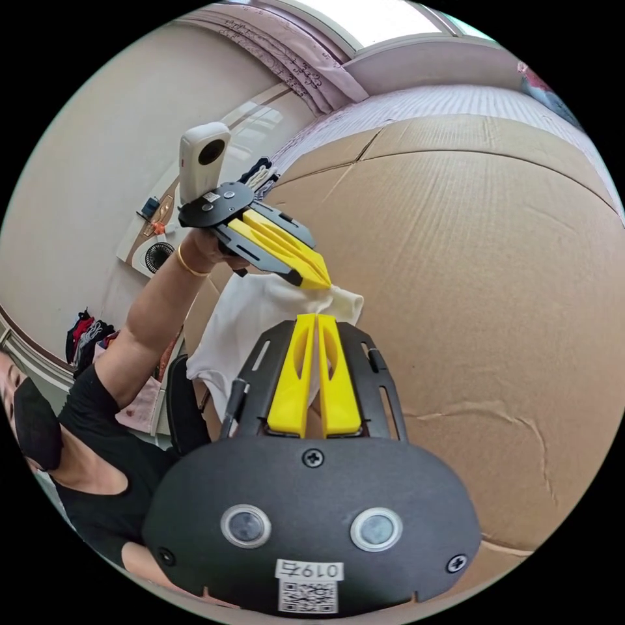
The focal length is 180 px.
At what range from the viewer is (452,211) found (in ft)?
0.678

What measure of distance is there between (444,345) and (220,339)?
47.2cm

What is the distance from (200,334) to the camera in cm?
62.7

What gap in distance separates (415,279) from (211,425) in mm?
556

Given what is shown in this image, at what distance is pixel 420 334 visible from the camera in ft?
0.611

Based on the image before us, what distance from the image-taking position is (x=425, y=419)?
148 millimetres

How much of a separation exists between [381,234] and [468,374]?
0.244 m

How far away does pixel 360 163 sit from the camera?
430 millimetres

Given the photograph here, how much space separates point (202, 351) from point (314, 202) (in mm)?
552

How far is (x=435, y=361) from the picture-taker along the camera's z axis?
16.5 centimetres

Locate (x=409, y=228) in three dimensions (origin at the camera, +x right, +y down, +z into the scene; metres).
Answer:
(0.153, -0.141, 0.249)

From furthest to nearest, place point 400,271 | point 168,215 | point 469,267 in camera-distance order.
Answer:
point 168,215 → point 400,271 → point 469,267

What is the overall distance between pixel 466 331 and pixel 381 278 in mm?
134

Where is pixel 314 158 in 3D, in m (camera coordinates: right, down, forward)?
(0.008, -0.768, 0.693)

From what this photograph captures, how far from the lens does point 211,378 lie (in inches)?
15.51

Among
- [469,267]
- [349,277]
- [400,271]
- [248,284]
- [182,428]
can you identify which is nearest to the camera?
[469,267]

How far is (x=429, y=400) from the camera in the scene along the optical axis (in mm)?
153

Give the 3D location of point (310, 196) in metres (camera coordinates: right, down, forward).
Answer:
(-0.009, -0.393, 0.523)

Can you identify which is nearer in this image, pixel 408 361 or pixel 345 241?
pixel 408 361

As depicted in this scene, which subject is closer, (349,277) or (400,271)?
(400,271)

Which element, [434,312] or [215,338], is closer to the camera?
[434,312]

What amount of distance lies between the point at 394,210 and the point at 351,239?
3.85 inches

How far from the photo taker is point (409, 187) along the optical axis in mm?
280
